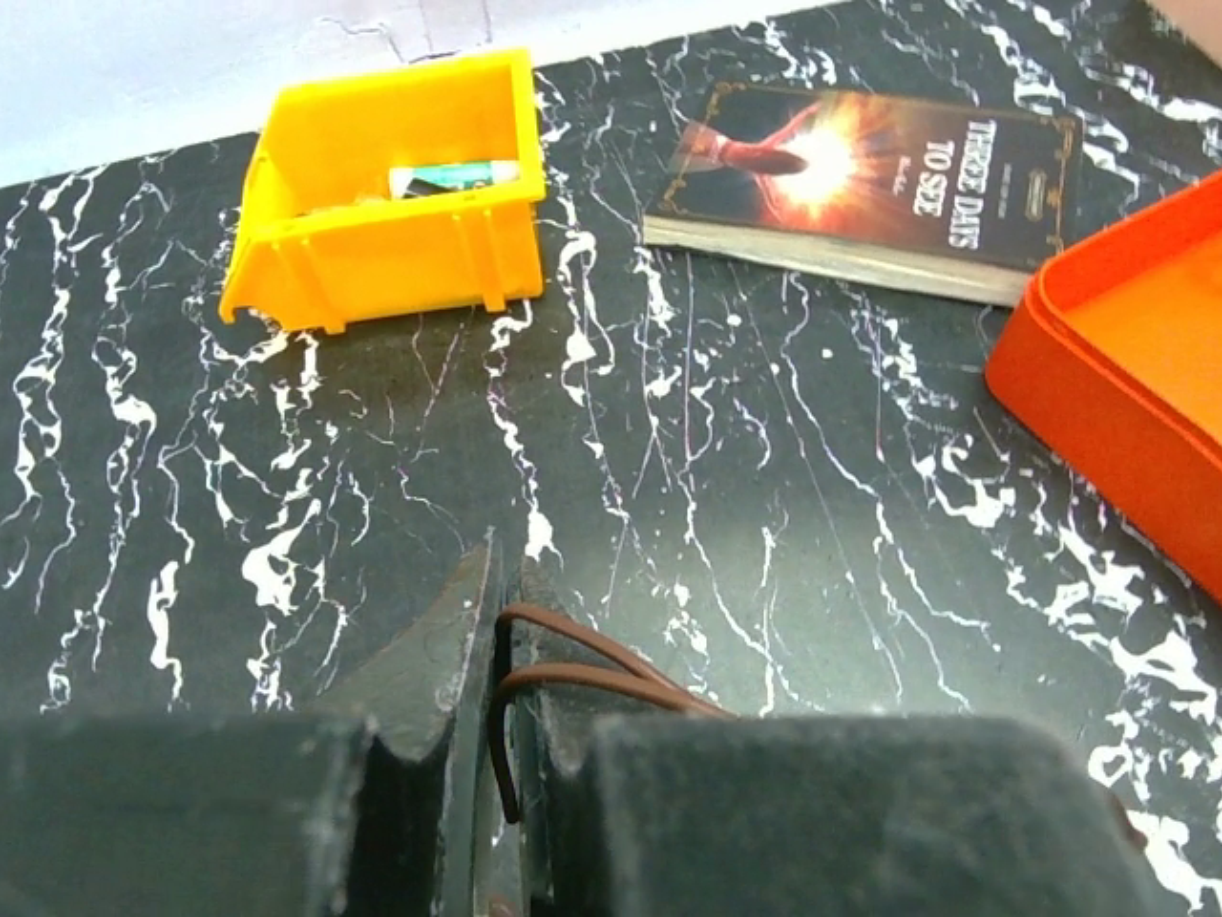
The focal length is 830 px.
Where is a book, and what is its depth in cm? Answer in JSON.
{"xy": [837, 182], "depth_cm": 44.6}
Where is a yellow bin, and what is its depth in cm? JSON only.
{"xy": [342, 262], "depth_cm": 41.4}
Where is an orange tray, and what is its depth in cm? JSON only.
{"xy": [1196, 478], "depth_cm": 29.7}
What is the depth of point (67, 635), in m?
0.382
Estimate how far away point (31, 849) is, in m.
0.030
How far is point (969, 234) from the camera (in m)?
0.408
